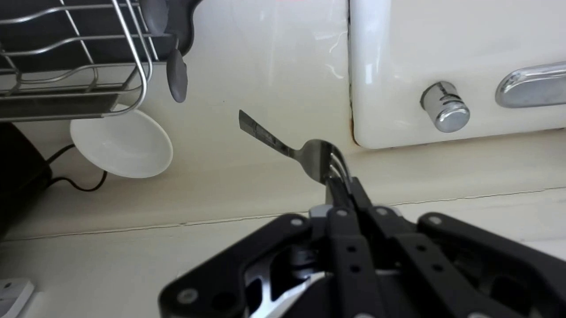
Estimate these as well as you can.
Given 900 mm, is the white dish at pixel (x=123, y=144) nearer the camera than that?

yes

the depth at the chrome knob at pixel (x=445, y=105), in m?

0.386

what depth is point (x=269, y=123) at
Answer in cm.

47.3

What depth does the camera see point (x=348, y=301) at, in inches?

2.9

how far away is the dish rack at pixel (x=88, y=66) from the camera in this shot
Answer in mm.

364

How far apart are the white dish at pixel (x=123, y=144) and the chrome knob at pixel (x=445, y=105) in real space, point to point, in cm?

44.6

